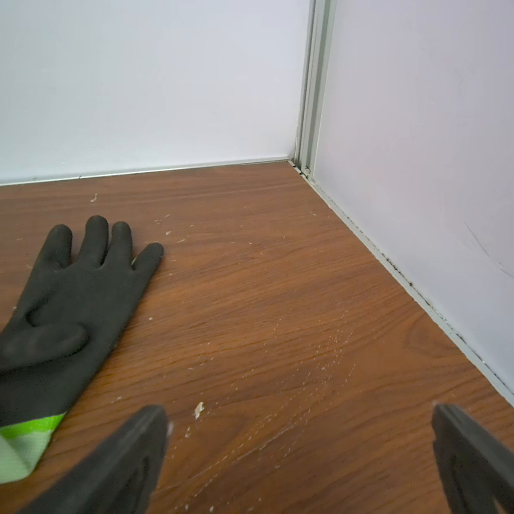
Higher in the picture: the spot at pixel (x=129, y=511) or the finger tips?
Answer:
the finger tips
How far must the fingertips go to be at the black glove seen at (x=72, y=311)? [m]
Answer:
0.236 meters
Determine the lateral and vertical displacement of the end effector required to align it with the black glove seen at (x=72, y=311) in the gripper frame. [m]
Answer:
left by 0.187 meters / down by 0.056 meters
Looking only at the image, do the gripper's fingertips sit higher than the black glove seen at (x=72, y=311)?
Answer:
no
